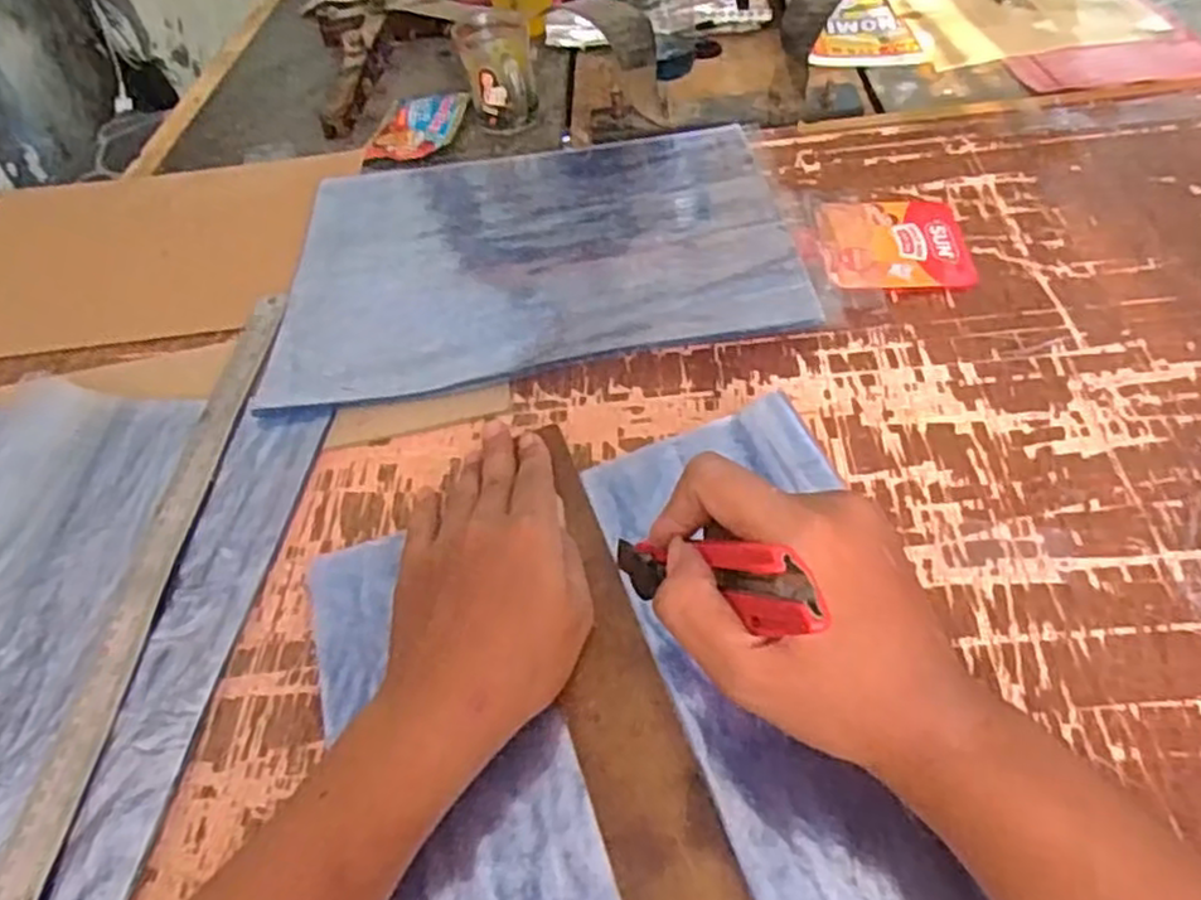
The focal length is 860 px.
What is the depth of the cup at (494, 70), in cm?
78.7
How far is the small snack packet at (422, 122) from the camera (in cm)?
82.4
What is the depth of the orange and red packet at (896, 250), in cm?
60.2
